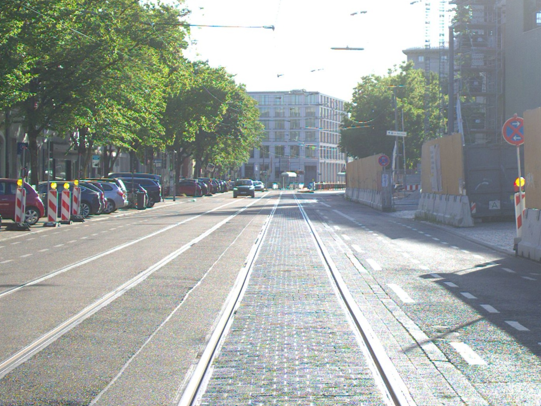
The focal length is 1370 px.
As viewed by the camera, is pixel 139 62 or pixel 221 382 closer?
pixel 221 382

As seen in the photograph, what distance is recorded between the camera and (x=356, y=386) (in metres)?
9.99

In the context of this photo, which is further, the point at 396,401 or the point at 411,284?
the point at 411,284

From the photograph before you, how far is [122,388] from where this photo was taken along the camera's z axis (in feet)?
32.9

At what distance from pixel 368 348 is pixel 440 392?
8.73 feet

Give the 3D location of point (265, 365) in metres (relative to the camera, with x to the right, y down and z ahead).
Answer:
(-0.04, 1.33, 11.27)

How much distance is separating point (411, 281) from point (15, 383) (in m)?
11.3

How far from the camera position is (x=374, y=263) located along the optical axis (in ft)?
82.5

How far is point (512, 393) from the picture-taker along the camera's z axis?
976 centimetres

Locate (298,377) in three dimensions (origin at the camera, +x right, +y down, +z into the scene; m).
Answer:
(0.21, 1.32, 10.45)

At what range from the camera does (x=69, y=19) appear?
40.3 metres

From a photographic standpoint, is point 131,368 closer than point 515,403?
No

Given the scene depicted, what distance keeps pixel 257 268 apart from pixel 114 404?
1431 cm

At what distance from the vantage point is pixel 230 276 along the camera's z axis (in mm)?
21407

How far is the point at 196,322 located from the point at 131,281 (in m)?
5.32

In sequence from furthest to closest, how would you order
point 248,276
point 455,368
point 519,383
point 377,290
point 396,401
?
point 248,276, point 377,290, point 455,368, point 519,383, point 396,401

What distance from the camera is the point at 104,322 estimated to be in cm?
1435

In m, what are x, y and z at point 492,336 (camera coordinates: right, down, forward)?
(2.19, 1.30, 13.39)

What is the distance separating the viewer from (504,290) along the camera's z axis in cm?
1905

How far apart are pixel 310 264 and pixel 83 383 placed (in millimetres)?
14383

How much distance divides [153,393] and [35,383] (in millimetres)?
999

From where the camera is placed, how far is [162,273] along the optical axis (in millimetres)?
21710

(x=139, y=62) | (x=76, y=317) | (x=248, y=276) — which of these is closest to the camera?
(x=76, y=317)
